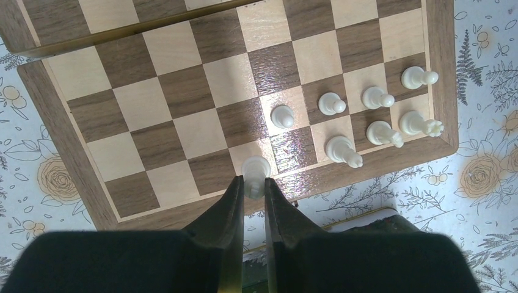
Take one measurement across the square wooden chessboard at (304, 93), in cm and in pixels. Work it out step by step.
Real span: about 28.7 cm
Endpoints: (62, 157), (454, 54)
Span in pixels = sqrt((454 - 62)^2 + (157 - 54)^2) = 405 px
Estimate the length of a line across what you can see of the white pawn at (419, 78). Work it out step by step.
Real span: about 2.4 cm
Endpoints: (401, 78), (438, 78)
Span in pixels = 438 - 401 = 37 px
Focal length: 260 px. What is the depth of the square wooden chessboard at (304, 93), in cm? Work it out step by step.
Distance from the camera = focal length * real span / span in pixels = 260 * 28.7 / 405 = 18.4 cm
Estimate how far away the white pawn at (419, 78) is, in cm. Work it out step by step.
Distance from the camera = focal length * real span / span in pixels = 260 * 2.4 / 37 = 16.9 cm
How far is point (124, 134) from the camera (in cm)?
18.0
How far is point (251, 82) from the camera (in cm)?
17.9
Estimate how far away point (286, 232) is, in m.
0.072
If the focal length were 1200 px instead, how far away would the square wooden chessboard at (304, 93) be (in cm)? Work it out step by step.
Distance from the camera = focal length * real span / span in pixels = 1200 * 28.7 / 405 = 85.0 cm
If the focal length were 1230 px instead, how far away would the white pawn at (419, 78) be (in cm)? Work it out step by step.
Distance from the camera = focal length * real span / span in pixels = 1230 * 2.4 / 37 = 79.8 cm
